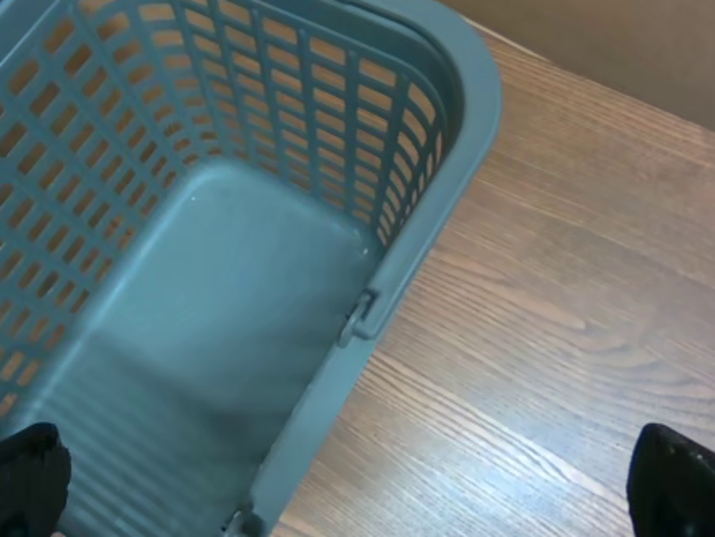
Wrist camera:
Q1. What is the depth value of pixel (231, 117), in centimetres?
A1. 45.8 centimetres.

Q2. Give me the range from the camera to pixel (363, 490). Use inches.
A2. 18.1 inches.

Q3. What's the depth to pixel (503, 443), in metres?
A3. 0.470 metres.

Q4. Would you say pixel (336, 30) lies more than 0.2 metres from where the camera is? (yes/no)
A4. Yes.

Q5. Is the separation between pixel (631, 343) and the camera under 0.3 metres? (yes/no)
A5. No.

